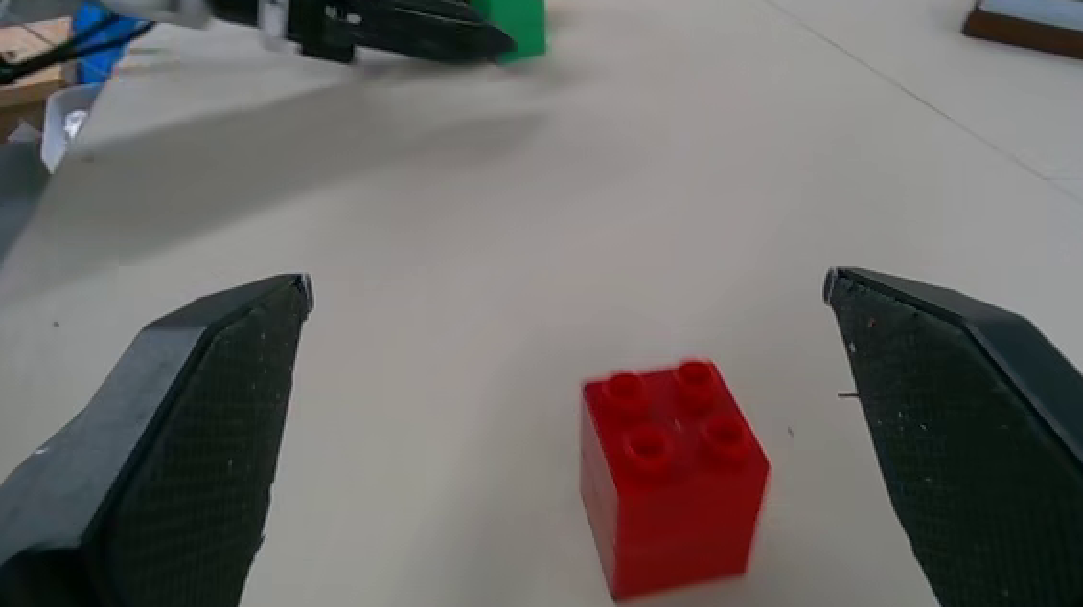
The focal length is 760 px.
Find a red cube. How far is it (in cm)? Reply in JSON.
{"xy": [673, 477], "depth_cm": 14.6}
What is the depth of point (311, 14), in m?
0.35
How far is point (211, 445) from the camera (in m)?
0.07
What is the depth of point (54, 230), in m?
0.29
